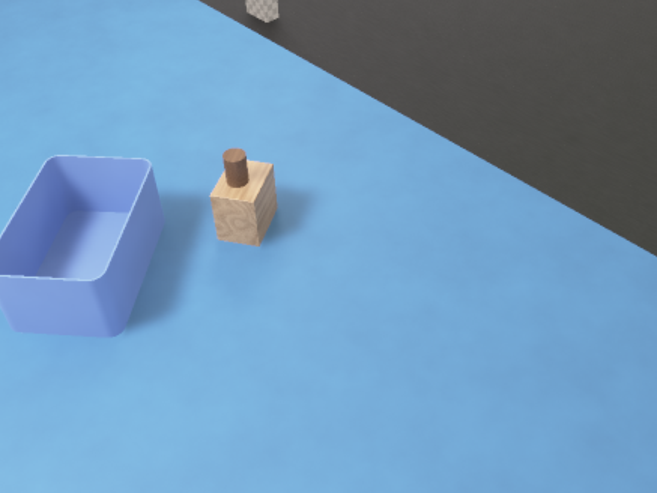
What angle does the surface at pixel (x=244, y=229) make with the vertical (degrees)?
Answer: 0
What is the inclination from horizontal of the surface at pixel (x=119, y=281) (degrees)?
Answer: 90
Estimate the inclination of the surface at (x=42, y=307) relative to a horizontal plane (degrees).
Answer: 90
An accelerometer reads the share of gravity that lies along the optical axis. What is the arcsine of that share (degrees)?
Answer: 44
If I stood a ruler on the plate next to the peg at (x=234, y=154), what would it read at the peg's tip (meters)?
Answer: 0.03
